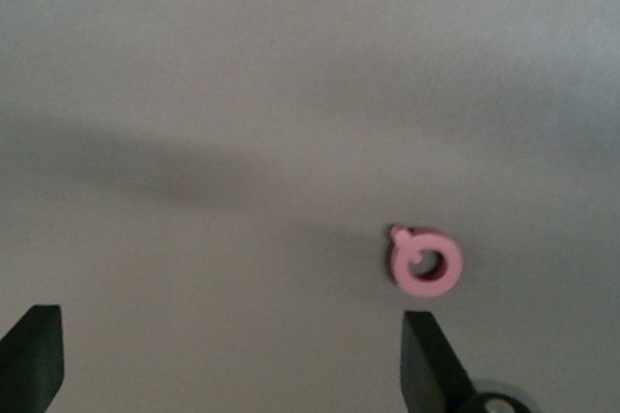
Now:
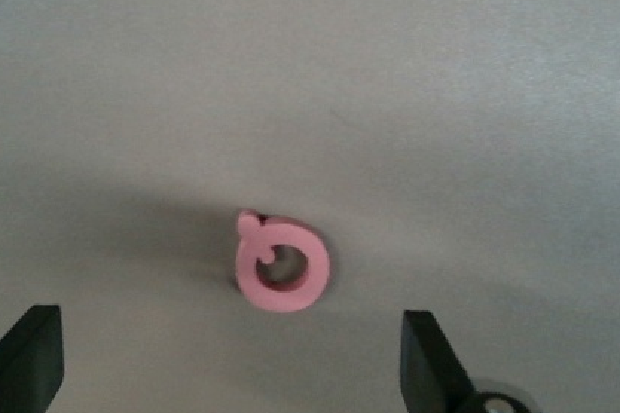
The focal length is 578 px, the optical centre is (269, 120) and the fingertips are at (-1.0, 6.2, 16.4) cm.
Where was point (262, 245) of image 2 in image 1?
[412, 252]
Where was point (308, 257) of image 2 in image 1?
[447, 257]
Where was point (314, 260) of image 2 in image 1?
[451, 258]
